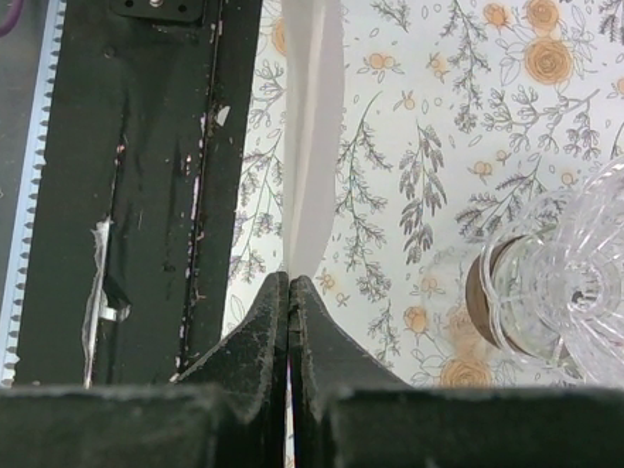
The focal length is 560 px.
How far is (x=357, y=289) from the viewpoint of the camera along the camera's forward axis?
0.41 meters

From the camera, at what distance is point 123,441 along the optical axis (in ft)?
0.10

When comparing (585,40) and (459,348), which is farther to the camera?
(585,40)

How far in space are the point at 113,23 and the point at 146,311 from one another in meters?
0.22

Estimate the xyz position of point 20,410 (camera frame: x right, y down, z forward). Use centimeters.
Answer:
(-1.8, 1.1, 3.3)

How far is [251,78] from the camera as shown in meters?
0.43

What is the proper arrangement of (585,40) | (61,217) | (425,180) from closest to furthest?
1. (61,217)
2. (425,180)
3. (585,40)

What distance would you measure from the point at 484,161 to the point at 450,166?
27 mm

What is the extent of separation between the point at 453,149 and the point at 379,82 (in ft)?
0.25

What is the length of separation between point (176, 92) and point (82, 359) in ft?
0.67

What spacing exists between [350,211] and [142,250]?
0.15 meters

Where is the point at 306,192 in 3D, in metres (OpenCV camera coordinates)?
(-0.002, -0.011, 0.152)

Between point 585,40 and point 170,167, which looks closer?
point 170,167

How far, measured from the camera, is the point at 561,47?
0.45m

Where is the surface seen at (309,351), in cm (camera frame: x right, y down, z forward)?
(-0.1, 1.9, 9.3)

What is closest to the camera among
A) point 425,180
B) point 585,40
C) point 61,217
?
point 61,217

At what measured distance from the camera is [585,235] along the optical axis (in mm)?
259

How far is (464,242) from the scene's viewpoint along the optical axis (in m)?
0.42

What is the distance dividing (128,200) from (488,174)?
0.890ft

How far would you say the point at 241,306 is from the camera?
0.40 metres

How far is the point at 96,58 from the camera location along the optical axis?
406mm

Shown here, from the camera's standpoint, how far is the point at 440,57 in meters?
0.44
